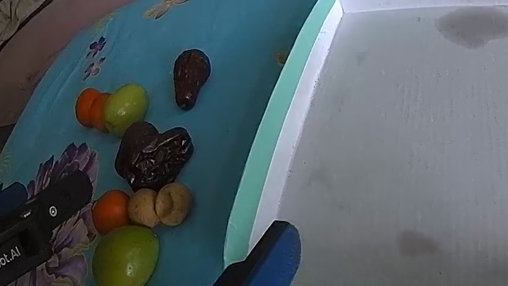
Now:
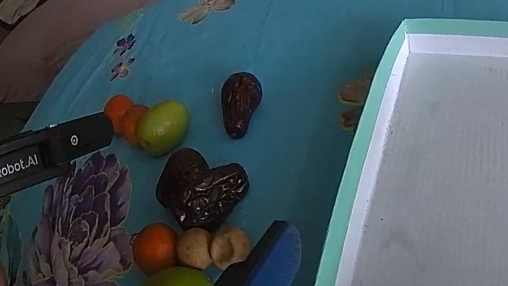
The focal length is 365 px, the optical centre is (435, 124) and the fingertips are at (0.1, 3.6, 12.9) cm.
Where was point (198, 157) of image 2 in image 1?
[150, 127]
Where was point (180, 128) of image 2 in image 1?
[139, 108]
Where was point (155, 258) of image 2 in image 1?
[109, 219]
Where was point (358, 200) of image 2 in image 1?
[281, 147]
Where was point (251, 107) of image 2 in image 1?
[199, 80]
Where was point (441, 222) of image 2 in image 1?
[359, 161]
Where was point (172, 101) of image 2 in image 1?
[131, 84]
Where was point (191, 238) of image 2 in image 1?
[139, 197]
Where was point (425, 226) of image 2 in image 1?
[344, 166]
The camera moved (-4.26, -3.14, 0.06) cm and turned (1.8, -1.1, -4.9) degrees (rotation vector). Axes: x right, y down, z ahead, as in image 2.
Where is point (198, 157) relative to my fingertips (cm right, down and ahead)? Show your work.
Same point in image 1: (150, 127)
Lens distortion: too large to triangulate
Depth by eye ≈ 20.9 cm
Right of the camera ≈ -16.1 cm
Down from the camera ≈ 2.2 cm
Offset = (right, down, depth) - fingertips = (-16.1, 2.2, 20.9) - (0.1, 3.6, 12.9) = (-16.2, -1.4, 8.0) cm
Would the fingertips close on that exact spot? no
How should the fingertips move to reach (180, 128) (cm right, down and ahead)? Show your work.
Same point in image 1: (139, 108)
Lens distortion: too large to triangulate
Depth by eye ≈ 24.2 cm
Right of the camera ≈ -20.6 cm
Down from the camera ≈ 0.3 cm
Offset = (right, down, depth) - fingertips = (-20.6, 0.3, 24.2) - (0.1, 3.6, 12.9) = (-20.7, -3.3, 11.3) cm
Would the fingertips close on that exact spot? no
